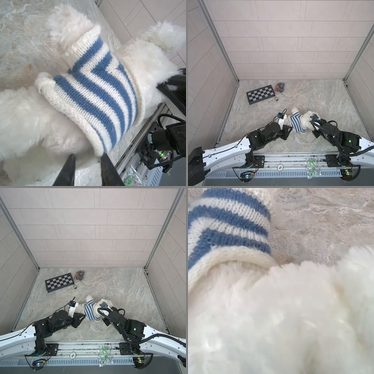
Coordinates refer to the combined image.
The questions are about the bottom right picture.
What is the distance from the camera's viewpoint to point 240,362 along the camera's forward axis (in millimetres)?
96

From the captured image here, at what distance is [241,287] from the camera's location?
0.362ft

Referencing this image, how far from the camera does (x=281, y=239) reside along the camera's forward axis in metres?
0.38

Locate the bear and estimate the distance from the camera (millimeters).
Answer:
[323,318], 91 millimeters

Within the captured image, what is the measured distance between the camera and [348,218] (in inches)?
16.90

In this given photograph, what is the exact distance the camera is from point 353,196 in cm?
46.1

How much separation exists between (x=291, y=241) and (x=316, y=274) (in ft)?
0.92

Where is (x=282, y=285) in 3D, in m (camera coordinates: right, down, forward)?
(0.000, 0.002, 0.104)

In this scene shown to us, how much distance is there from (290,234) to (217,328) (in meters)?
0.30

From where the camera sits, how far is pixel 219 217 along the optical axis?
0.419 feet

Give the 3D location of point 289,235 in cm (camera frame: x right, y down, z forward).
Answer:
(1.4, -6.8, 38.4)

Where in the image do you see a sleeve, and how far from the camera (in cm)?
(238, 207), 13.3 cm

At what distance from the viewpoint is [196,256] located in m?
0.12

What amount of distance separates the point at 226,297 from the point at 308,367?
4.5 cm

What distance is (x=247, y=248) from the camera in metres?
0.12
